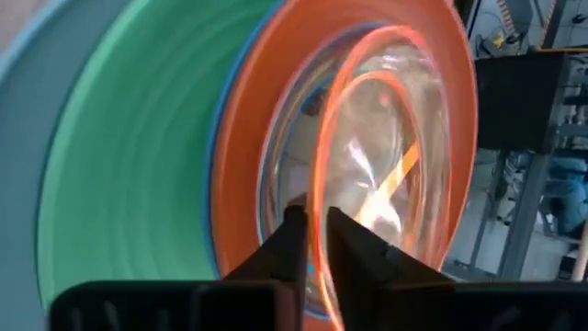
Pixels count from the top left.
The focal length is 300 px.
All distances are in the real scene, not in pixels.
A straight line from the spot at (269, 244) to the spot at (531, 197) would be 2520 mm long.
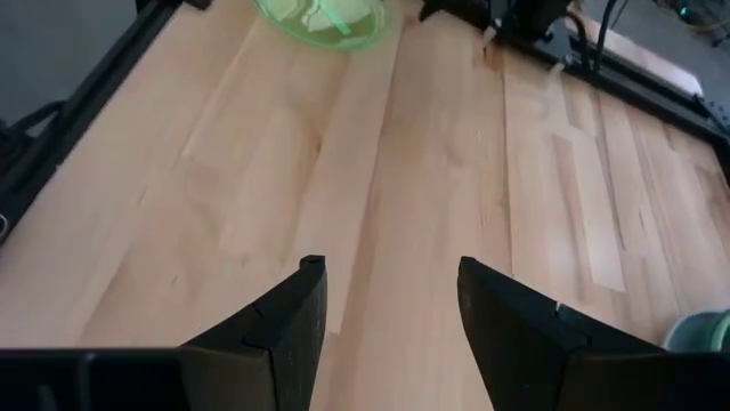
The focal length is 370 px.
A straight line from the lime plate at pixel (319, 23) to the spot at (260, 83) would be 108 mm long.
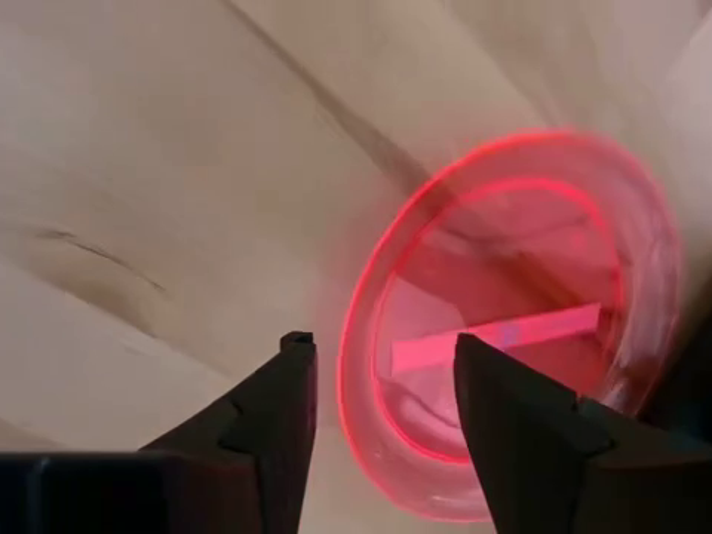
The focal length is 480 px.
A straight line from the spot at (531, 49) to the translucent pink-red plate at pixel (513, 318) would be 106 mm long.
